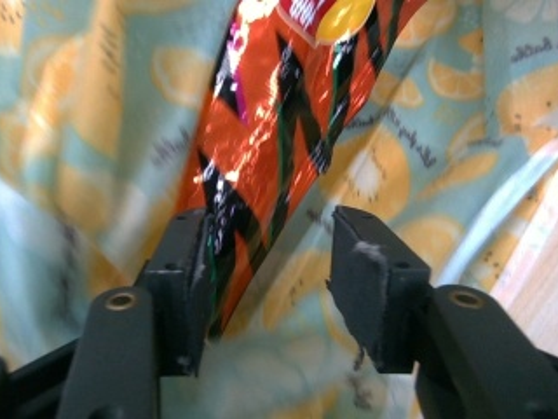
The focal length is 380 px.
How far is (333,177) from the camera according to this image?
0.578ft

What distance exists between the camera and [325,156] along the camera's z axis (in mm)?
148

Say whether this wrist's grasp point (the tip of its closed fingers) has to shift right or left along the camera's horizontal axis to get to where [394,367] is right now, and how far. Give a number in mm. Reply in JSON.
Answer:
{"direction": "right", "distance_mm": 25}

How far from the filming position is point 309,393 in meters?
0.14

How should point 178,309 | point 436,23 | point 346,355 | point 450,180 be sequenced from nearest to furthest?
point 178,309 < point 346,355 < point 450,180 < point 436,23

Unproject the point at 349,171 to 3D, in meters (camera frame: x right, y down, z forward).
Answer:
(0.032, -0.017, 0.177)

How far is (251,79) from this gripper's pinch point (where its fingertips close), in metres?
0.05

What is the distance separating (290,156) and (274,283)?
0.06 m

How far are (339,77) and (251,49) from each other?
35 millimetres

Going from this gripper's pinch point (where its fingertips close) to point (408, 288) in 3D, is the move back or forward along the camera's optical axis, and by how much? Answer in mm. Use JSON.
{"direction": "back", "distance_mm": 39}

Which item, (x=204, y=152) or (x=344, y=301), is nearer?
(x=344, y=301)

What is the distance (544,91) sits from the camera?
0.19m

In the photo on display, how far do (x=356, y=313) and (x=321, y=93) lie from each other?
0.08 metres

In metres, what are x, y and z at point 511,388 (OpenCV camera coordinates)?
(0.029, 0.023, 0.051)

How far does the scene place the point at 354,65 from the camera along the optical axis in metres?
0.14

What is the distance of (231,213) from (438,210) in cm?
9.7

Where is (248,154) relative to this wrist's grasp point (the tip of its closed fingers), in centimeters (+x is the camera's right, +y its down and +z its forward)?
(-0.9, -2.6, 1.3)

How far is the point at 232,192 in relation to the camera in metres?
0.13

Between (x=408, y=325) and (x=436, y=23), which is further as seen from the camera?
(x=436, y=23)

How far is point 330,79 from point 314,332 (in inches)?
3.75

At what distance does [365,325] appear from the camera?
0.278 feet

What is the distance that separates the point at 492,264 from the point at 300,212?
0.08m

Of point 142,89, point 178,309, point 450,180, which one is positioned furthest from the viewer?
point 450,180

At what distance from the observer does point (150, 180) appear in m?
0.12

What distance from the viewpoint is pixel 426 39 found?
0.673 feet

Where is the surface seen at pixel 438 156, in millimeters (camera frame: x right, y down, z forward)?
(72, -24, 180)

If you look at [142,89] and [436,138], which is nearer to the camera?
[142,89]
